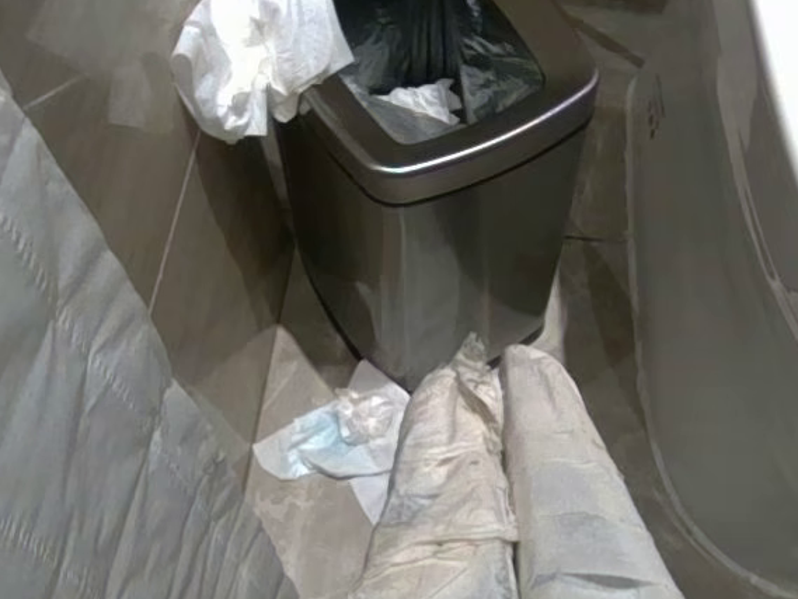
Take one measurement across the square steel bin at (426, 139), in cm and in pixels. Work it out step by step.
True size ≈ 22.7 cm
Opposite edges: (283, 174), (594, 100)
Size in pixels = √((594 - 283)² + (174 - 100)²) = 320 px
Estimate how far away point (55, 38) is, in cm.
42.5
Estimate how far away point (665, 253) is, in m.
0.790
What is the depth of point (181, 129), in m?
0.579
